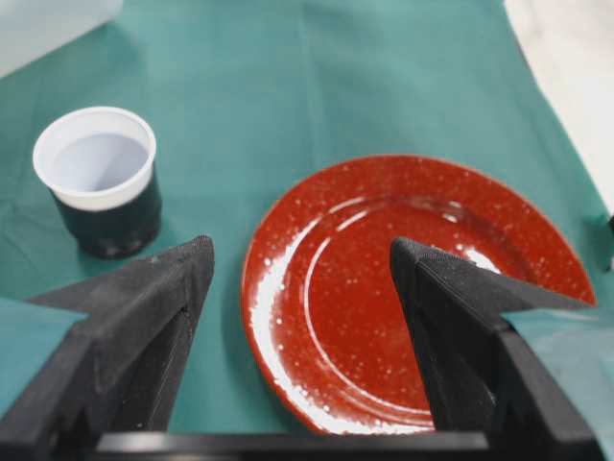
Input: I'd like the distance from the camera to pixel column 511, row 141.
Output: 559 mm
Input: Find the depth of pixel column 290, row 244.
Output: 467 mm
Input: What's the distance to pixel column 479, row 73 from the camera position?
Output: 610 mm
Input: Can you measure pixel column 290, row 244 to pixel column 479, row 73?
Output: 288 mm
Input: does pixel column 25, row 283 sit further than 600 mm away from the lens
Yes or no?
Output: No
